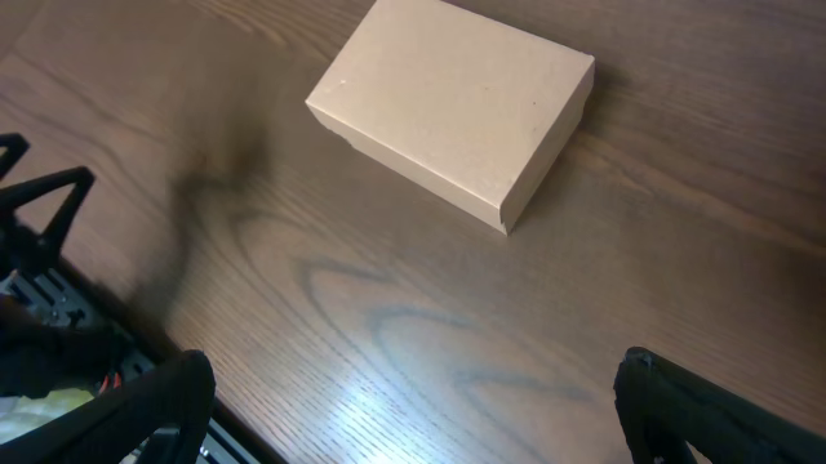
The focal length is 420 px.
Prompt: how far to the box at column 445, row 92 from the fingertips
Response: 27.6 cm

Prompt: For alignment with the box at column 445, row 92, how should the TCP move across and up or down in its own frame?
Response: right 2.7 cm; up 3.3 cm

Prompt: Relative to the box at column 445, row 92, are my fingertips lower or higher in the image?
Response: lower

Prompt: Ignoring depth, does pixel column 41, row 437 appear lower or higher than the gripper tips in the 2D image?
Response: lower

